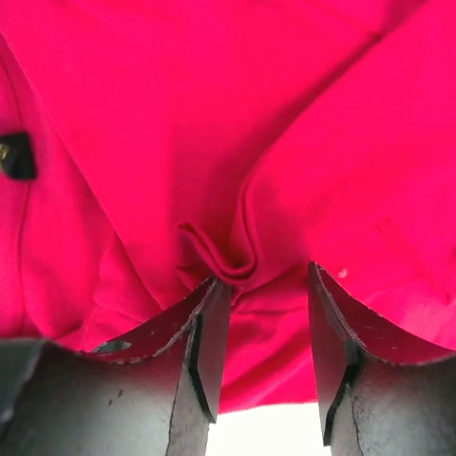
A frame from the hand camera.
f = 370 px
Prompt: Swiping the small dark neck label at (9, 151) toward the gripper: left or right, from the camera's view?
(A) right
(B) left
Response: (A)

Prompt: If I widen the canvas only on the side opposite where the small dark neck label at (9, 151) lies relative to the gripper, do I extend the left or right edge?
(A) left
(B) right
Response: (B)

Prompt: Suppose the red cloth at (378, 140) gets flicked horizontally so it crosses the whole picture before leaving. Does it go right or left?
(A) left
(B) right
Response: (A)

